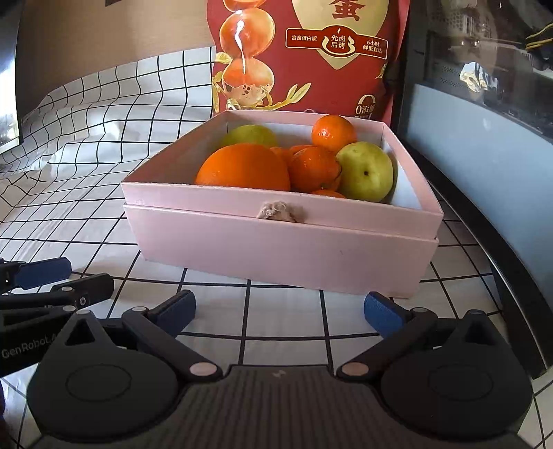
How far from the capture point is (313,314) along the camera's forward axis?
15.1 cm

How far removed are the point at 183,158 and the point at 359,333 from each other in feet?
0.650

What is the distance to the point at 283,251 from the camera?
149 mm

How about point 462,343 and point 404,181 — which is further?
point 404,181

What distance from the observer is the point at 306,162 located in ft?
0.620

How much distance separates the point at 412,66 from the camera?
0.273m

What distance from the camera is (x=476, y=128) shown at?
0.539 feet

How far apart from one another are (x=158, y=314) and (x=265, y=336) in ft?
0.226

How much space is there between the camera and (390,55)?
22.8cm

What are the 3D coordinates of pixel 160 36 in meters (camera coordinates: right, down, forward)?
(-0.201, -0.333, 0.308)

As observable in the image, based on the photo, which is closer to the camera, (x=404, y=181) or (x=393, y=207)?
(x=393, y=207)

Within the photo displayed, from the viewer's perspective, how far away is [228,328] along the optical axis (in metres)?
0.142

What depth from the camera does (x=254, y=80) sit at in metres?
0.276

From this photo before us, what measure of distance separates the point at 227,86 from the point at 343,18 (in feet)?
0.584

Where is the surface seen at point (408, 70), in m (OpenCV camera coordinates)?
(0.181, -0.228, 0.275)

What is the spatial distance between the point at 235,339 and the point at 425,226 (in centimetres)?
12.1

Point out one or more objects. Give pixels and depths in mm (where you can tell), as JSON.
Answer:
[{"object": "pink box", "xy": [276, 242], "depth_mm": 145}, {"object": "green pear", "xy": [366, 170], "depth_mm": 207}, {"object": "red snack bag", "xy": [303, 55], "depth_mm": 244}, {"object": "big orange", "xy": [243, 166], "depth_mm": 165}, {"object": "dark glass-fronted appliance", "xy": [484, 103]}]
